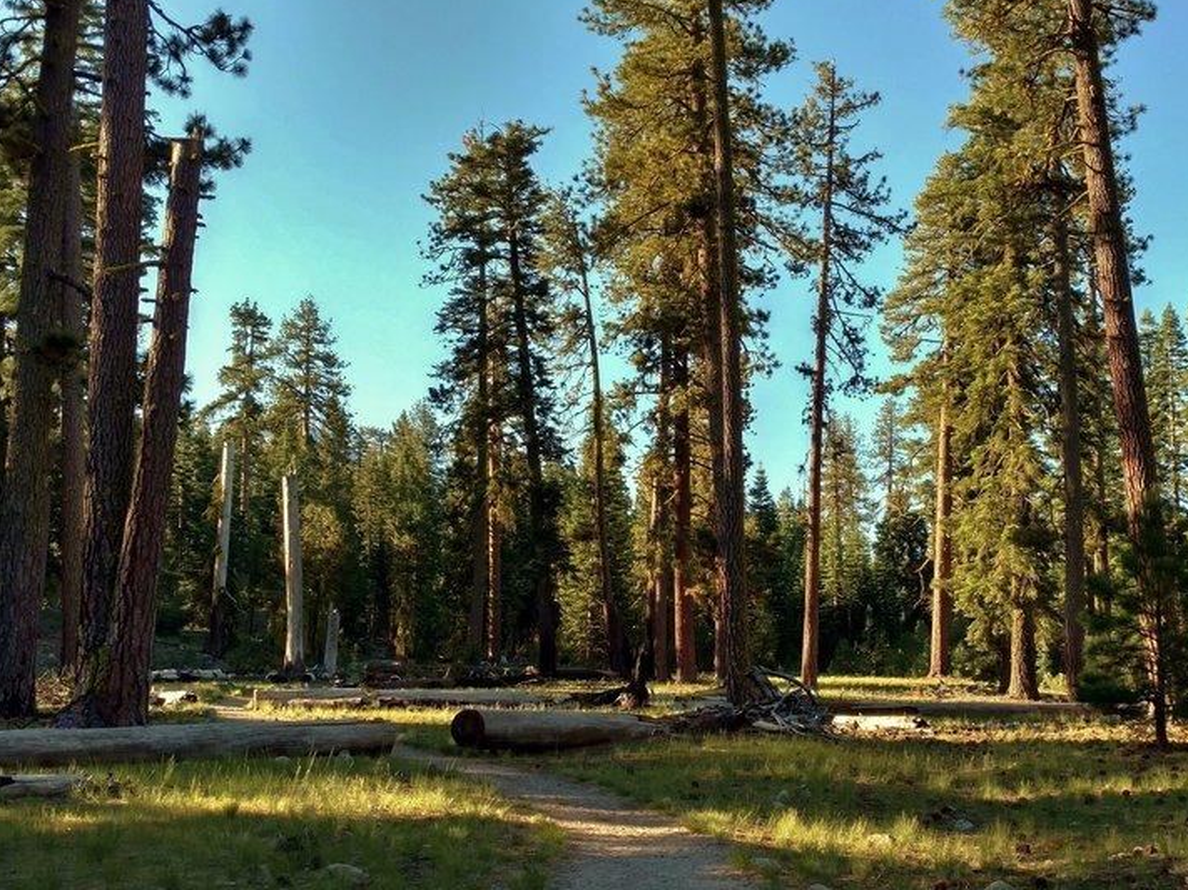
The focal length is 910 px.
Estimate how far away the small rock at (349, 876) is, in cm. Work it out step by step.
Edges: (328, 865), (368, 882)
Actual span ≈ 27.5 cm
Span in pixels = sqrt((368 - 328)^2 + (882 - 865)^2) = 43 px
Depth = focal length * actual span / span in pixels = 910 * 27.5 / 43 = 582.0 cm
